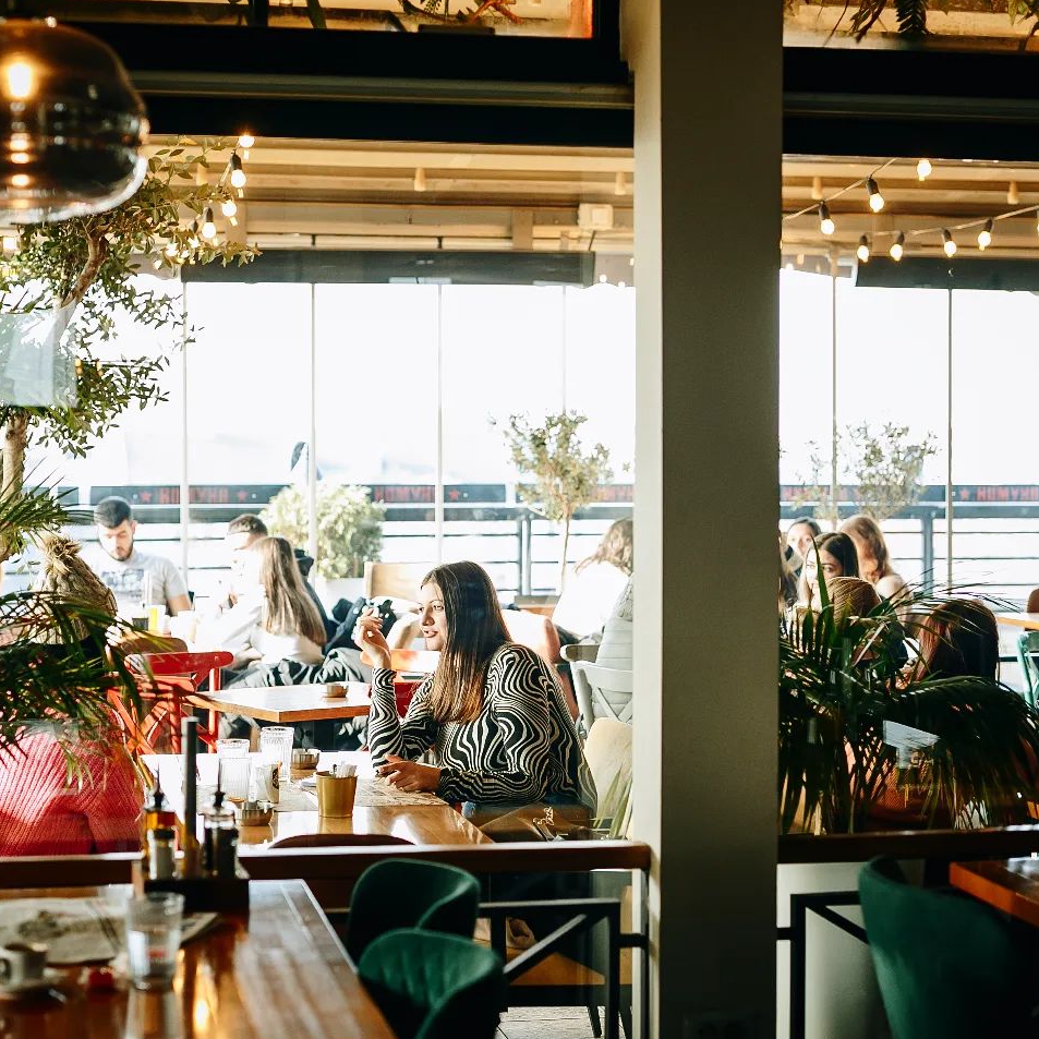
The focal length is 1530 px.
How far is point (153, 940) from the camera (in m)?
2.496
